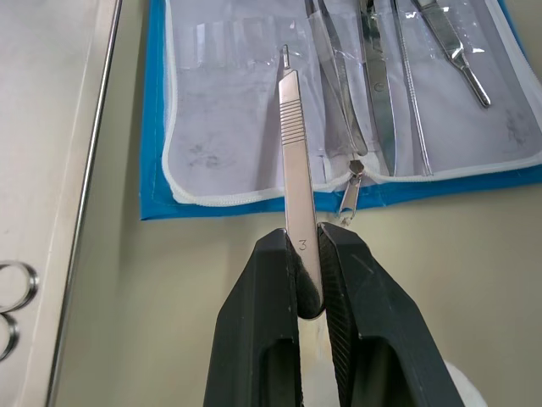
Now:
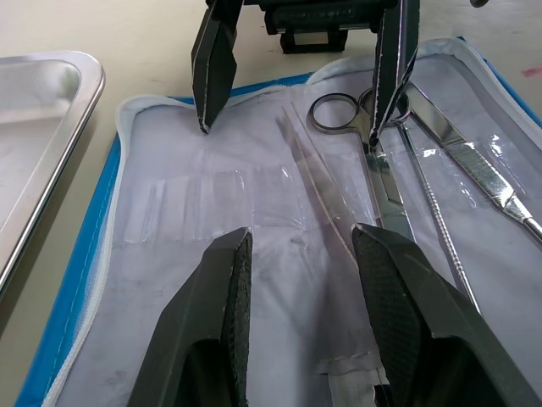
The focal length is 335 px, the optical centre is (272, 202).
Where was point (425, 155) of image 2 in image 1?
[406, 17]
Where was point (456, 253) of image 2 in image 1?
[414, 89]
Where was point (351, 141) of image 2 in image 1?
[351, 2]
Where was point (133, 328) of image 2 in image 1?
[201, 123]
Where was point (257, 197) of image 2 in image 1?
[279, 41]
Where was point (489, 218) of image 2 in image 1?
[440, 65]
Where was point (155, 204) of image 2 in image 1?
[199, 42]
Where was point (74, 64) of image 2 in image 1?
out of view
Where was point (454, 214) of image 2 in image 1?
[418, 61]
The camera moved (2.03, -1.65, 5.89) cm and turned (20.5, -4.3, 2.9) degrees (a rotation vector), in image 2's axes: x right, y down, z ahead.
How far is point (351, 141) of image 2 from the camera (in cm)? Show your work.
Match in image 1: (351, 2)
Lens distortion: small
Corrected for the turn = (351, 2) rotated by (-20.5, 4.3, -2.9) degrees = (360, 135)
Shift in x = 360 - 351 = 9 px, too small to triangulate
Depth by eye ≈ 14.0 cm
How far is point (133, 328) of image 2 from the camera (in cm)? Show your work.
Match in image 1: (201, 123)
Lens distortion: small
Corrected for the turn = (201, 123) rotated by (-20.5, 4.3, -2.9) degrees = (227, 248)
Shift in x = 227 - 133 = 94 px
Pixels from centre = 227 - 272 = -45 px
Depth = (focal length · move right - pixels from centre · move ahead) / shift = (335 · 2.03 - (-45) · 5.89) / 94 = (680.05 - (-265.05)) / 94 = 945.1 / 94 = 10.1 cm
